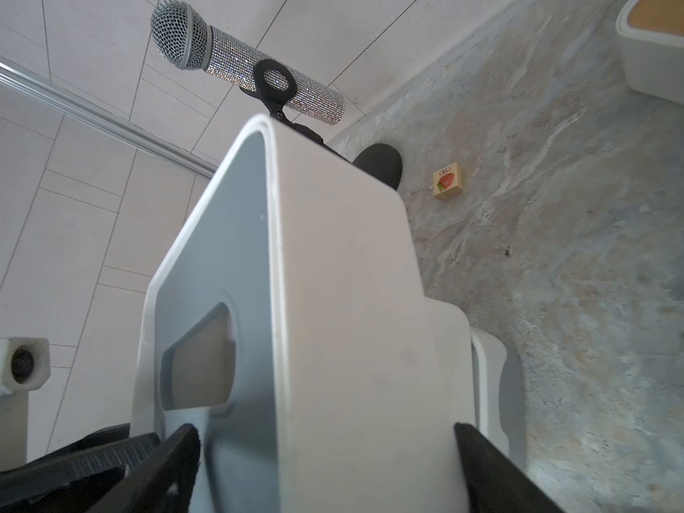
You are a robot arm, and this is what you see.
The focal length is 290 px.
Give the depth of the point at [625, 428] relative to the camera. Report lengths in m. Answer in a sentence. The distance between the lens and the point at [625, 428] is 0.206 metres.
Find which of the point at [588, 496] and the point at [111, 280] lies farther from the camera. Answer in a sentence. From the camera's viewpoint, the farther of the point at [588, 496] and the point at [111, 280] is the point at [111, 280].
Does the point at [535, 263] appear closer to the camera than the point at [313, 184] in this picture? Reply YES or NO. NO
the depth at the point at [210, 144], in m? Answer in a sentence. From the viewpoint of this photo, the point at [210, 144] is 0.672 metres away.
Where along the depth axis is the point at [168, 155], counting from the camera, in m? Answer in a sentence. The depth of the point at [168, 155] is 0.686 metres.
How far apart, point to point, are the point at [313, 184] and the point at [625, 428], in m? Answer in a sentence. The distance of the point at [313, 184] from the point at [625, 428] is about 0.273 metres.
